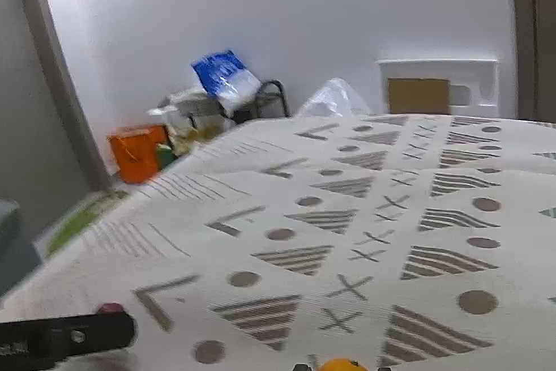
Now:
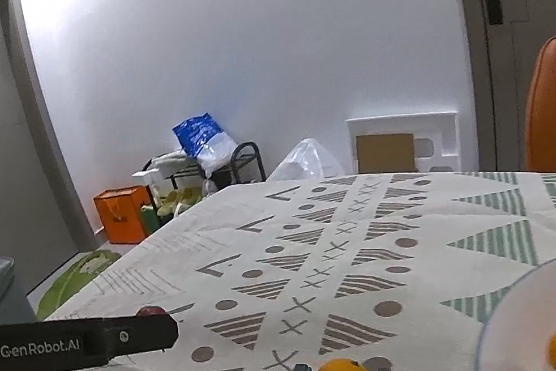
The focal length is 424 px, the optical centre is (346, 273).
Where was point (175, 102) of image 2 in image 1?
[194, 39]
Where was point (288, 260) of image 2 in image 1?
[329, 217]
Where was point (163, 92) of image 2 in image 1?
[183, 29]
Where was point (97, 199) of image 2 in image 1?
[112, 138]
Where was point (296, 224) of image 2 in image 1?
[337, 169]
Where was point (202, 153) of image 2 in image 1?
[223, 91]
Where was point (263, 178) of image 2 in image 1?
[289, 117]
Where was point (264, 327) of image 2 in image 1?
[298, 317]
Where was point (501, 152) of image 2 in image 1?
[541, 107]
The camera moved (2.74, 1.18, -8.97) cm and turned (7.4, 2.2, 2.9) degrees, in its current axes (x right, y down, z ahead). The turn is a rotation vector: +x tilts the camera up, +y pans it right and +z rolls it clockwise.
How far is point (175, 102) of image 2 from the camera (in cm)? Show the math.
Match in image 1: (194, 39)
Lens distortion: too large to triangulate
Estimated depth ~ 190.3 cm
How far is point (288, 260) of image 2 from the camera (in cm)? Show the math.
Match in image 1: (329, 217)
Lens distortion: small
Corrected for the turn = (329, 217) rotated by (-7.4, -2.2, -2.9) degrees = (311, 273)
Parallax in x = 311 - 288 = 23 px
Pixels from centre = 311 - 346 = -35 px
Depth = (focal length * move right - pixels from centre * move ahead) / parallax = (424 * 2.74 - (-35) * (-8.97)) / 23 = (1161.76 - 313.95) / 23 = 847.81 / 23 = 36.9 cm
